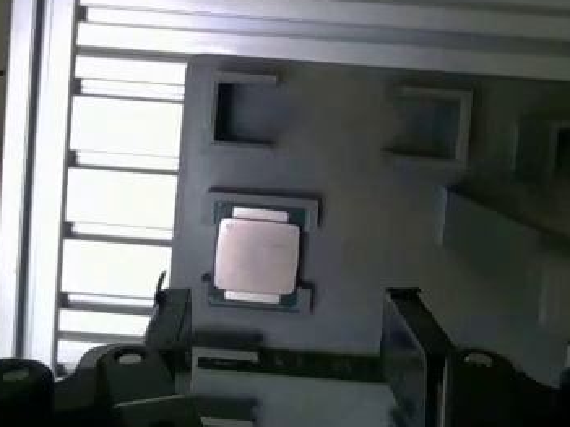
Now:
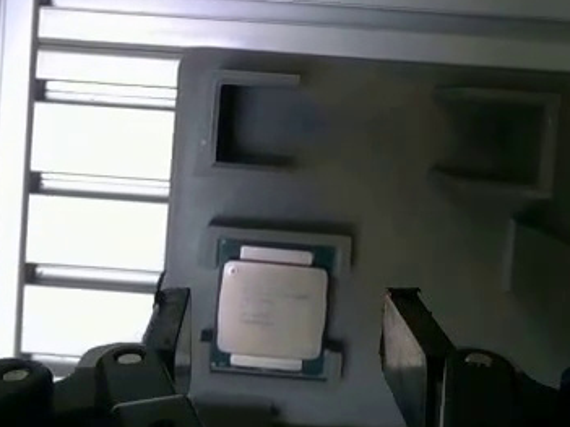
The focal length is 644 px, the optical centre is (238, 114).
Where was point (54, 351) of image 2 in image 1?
[87, 291]
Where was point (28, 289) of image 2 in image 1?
[67, 242]
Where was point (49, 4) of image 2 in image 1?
[85, 19]
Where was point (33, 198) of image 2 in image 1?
[71, 171]
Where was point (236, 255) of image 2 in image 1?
[229, 214]
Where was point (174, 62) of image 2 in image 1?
[183, 65]
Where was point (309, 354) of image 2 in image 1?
[285, 290]
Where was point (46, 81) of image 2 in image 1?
[82, 80]
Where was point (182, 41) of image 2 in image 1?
[189, 48]
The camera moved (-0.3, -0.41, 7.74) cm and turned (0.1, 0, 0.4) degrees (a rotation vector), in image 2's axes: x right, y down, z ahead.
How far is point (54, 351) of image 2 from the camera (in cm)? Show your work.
Match in image 1: (87, 291)
Lens distortion: small
Without the rotation = (87, 291) rotated by (-0.1, 0, -0.4) degrees = (88, 293)
Shift in y = 293 - 351 = -58 px
Pixels from centre = 293 - 114 = 179 px
Depth = (focal length × move down - pixels from centre × move ahead) / shift = (644 × (-0.41) - 179 × 7.74) / (-58) = (-264.04 - 1385.46) / (-58) = -1649.5 / (-58) = 28.4 cm
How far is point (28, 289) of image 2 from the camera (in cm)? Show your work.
Match in image 1: (67, 242)
Lens distortion: small
Without the rotation = (67, 242) rotated by (-0.1, 0, -0.4) degrees = (68, 244)
Shift in y = 244 - 289 = -45 px
Pixels from centre = 244 - 114 = 130 px
Depth = (focal length × move down - pixels from centre × move ahead) / shift = (644 × (-0.41) - 130 × 7.74) / (-45) = (-264.04 - 1006.2) / (-45) = -1270.24 / (-45) = 28.2 cm
